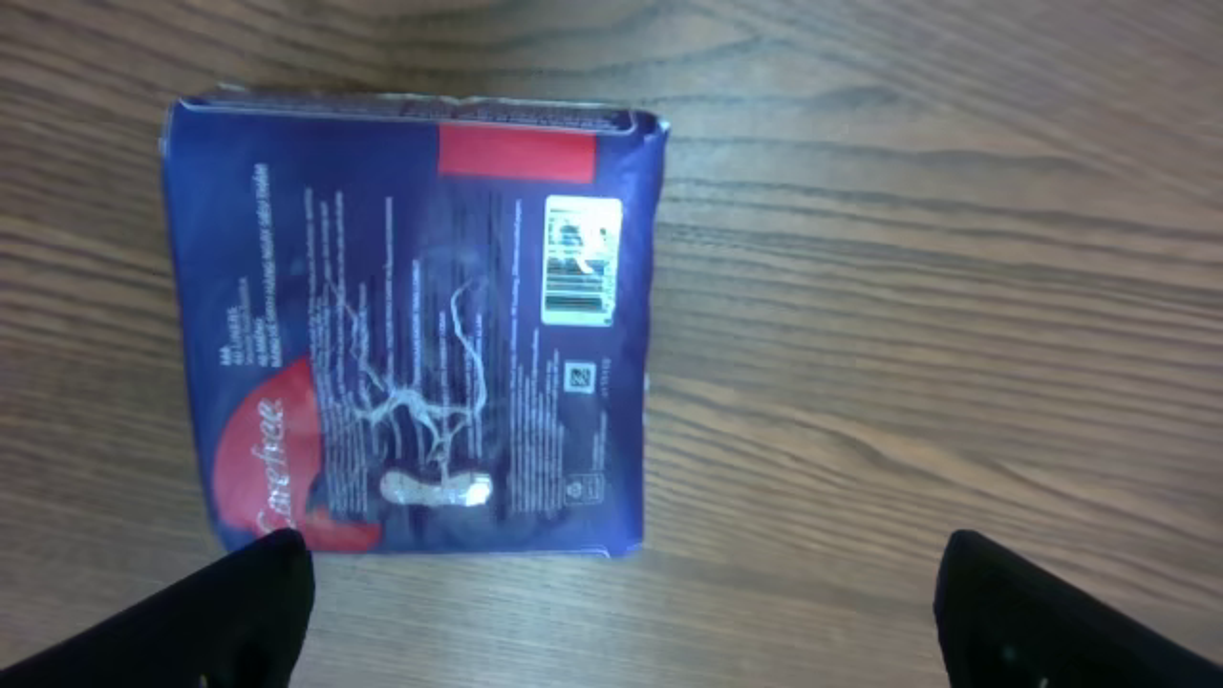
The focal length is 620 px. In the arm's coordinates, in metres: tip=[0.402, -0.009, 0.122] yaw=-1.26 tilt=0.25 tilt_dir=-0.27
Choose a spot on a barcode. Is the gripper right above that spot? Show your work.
Barcode: at (583, 218)
Where the gripper would land: (572, 403)
Error right in the picture ≈ 0.003 m
Error up in the picture ≈ 0.048 m
Picture right, in the arm's axes = (cos(yaw), sin(yaw)) = (cos(-1.26), sin(-1.26)) = (0.306, -0.952)
Picture up, in the arm's axes = (-sin(yaw), cos(yaw)) = (0.952, 0.306)
Move = error right × picture right + error up × picture up = 0.003 × (0.306, -0.952) + 0.048 × (0.952, 0.306) = (0.047, 0.012) m
Goal = tip + move = (0.402, -0.009) + (0.047, 0.012) = (0.449, 0.003) m
Length of the move = √(0.047² + 0.012²) = 0.049 m
Lined up (within 0.02 m)? 0.049 ≥ 0.02, so no
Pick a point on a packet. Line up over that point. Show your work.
Packet: at (413, 230)
Where the gripper would land: (572, 403)
Error right in the picture ≈ -0.038 m
Error up in the picture ≈ 0.046 m
Picture right, in the arm's axes = (cos(yaw), sin(yaw)) = (cos(-1.26), sin(-1.26)) = (0.306, -0.952)
Picture up, in the arm's axes = (-sin(yaw), cos(yaw)) = (0.952, 0.306)
Move = error right × picture right + error up × picture up = -0.038 × (0.306, -0.952) + 0.046 × (0.952, 0.306) = (0.032, 0.050) m
Goal = tip + move = (0.402, -0.009) + (0.032, 0.050) = (0.434, 0.041) m
Length of the move = √(0.032² + 0.050²) = 0.059 m
Lined up to begin with (within 0.02 m)? 0.059 ≥ 0.02, so no
